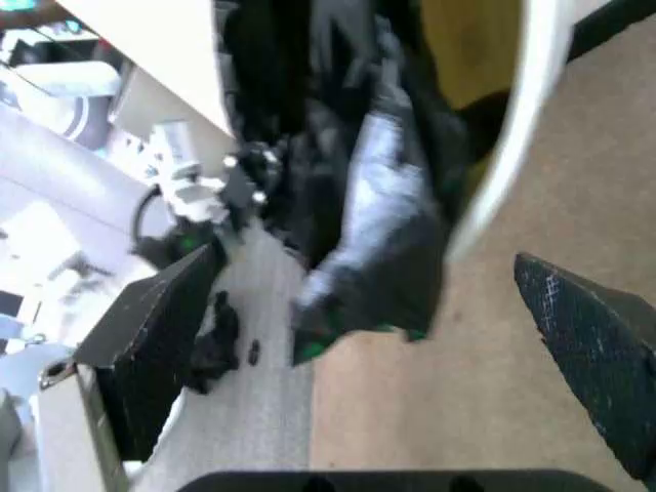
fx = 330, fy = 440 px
Determine the distance from the surface at [206, 346] to the surface at [227, 58]. Give it in mm. Roughly is fine. Leave out the unit.
=> 833
For this image, determine the depth of the surface at [119, 251]. Give it in mm. Roughly is fine. Leave out the unit.
=> 1194
Depth-wise, the surface at [227, 58] or the surface at [206, 346]: which comes first?
=> surface at [227, 58]
Estimate the true distance between the surface at [119, 251] and the surface at [590, 434]. Give it in mm. Roughly is fine. Leave out the unit.
=> 1343
Need to know if the surface at [366, 337] is further from the camera than the surface at [590, 434].
=> Yes
